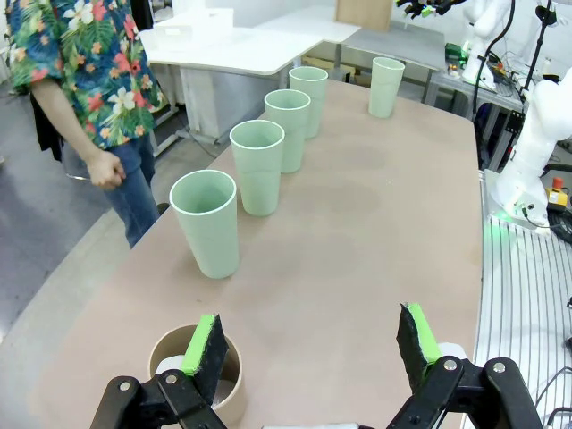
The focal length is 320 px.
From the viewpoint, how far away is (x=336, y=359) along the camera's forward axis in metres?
0.42

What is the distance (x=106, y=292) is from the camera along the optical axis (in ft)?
1.57

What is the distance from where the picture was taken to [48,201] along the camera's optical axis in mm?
1960

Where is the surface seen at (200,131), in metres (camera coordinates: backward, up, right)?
(-2.439, 0.713, -0.693)

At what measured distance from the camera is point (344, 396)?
38.6 centimetres

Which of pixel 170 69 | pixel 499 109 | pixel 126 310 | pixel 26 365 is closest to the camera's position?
pixel 126 310

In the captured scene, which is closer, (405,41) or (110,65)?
(110,65)

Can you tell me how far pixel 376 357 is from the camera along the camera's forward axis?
424mm

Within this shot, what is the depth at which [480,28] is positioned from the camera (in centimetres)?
141.3

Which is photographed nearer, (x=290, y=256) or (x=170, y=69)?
(x=290, y=256)

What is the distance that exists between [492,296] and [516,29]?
279.8cm

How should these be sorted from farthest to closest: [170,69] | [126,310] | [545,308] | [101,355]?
[170,69]
[545,308]
[126,310]
[101,355]

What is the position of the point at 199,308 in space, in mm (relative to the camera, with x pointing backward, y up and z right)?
(-470, -133, -135)

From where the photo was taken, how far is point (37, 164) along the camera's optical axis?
2285mm

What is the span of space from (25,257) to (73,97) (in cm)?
155.8

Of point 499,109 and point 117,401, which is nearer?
point 117,401

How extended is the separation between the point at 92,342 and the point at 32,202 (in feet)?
7.55

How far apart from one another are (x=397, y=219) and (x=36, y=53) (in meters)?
0.91

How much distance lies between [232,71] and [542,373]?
4.513 ft

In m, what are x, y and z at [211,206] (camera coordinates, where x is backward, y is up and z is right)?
(-0.481, 0.022, -0.116)

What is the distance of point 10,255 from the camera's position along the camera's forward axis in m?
1.60

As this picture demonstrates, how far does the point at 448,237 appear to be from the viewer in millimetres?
580

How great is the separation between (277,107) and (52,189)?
230.6cm
